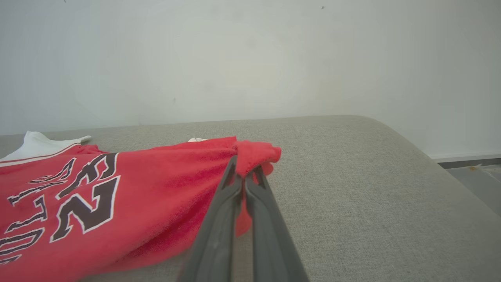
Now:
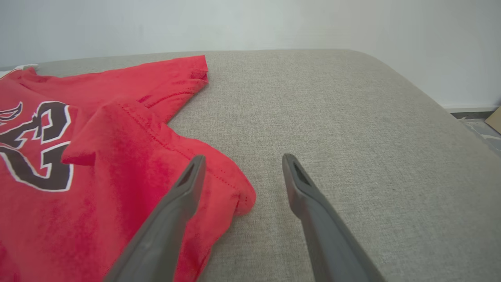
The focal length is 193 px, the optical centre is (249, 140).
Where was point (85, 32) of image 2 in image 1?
[127, 101]
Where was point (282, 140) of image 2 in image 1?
[307, 221]
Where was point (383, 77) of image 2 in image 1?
[391, 147]
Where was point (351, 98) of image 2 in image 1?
[364, 174]
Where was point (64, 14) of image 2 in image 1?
[111, 87]
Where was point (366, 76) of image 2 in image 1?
[375, 148]
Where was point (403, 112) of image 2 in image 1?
[412, 187]
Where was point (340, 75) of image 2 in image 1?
[352, 147]
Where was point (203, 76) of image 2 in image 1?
[235, 156]
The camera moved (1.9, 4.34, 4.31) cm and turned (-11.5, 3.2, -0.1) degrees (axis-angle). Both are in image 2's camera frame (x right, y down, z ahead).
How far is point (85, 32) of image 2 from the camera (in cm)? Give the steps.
Same point in image 1: (127, 101)
Lens distortion: too large to triangulate
Depth by eye ~ 42.8 cm
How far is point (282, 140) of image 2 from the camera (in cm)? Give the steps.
Same point in image 1: (307, 221)
Lens distortion: small
Without the rotation = (307, 221) rotated by (11.5, -3.2, 0.1) degrees = (292, 178)
Parallax in y = 178 - 140 = 38 px
Pixels from centre = 178 - 140 = 38 px
Depth = (focal length * move down - pixels from centre * move ahead) / parallax = (193 * 4.34 - 38 * 4.31) / 38 = (837.62 - 163.78) / 38 = 673.84 / 38 = 17.7 cm
